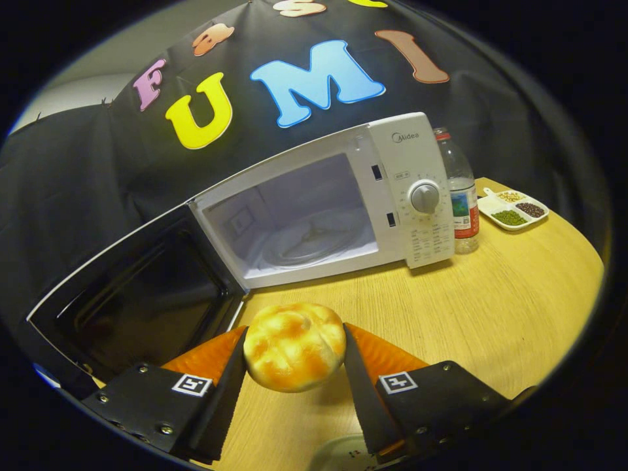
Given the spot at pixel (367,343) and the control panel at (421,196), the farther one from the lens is the control panel at (421,196).
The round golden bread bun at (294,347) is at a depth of ten centimetres.
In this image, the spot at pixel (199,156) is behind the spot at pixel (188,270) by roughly thirty-nine centimetres.
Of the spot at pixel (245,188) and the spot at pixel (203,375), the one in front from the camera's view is the spot at pixel (203,375).
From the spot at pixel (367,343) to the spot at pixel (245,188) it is twenty-five centimetres.
